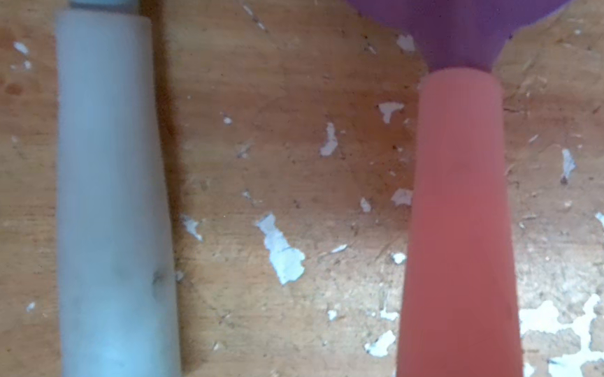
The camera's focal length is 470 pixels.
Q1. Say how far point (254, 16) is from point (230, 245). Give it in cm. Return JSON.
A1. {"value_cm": 5.9}

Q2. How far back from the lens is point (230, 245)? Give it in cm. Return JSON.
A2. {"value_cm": 14.5}

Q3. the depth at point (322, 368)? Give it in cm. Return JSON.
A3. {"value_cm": 15.0}

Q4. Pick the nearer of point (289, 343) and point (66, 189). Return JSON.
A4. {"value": "point (66, 189)"}

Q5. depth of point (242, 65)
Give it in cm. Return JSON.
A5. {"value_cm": 12.9}

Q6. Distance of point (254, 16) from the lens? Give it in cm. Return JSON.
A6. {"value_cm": 12.4}

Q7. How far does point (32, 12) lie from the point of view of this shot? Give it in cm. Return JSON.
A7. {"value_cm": 13.9}

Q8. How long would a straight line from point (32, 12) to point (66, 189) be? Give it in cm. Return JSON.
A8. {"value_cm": 4.3}

